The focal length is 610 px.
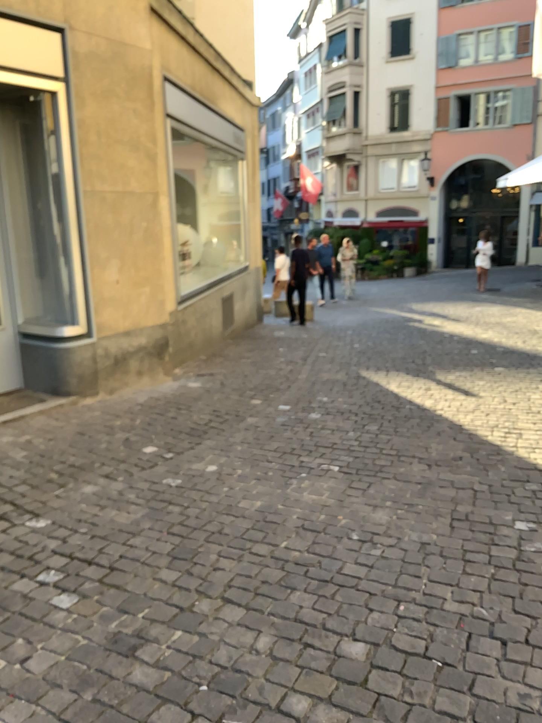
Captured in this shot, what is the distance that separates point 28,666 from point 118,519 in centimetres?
102

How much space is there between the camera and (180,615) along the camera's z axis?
2.18m

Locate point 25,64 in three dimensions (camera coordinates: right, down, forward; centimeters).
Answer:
(-174, -206, 434)

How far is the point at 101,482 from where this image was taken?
3369 millimetres

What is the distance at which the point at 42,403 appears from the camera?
4.81 meters

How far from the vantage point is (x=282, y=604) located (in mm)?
2252

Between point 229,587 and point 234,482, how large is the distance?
1042mm

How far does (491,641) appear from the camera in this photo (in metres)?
2.06

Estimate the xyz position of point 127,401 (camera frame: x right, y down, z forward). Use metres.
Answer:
(-1.16, 0.39, 4.97)

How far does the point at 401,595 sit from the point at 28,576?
147cm

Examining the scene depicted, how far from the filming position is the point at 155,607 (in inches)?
87.9

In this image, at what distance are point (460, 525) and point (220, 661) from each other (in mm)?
1426

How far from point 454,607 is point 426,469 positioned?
4.62 feet

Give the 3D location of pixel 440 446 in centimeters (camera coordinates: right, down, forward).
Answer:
(112, 61, 400)

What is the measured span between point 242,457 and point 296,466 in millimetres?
352

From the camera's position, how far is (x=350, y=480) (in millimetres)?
3434

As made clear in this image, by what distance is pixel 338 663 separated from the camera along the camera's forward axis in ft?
6.35

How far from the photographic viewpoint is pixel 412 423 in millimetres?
4469
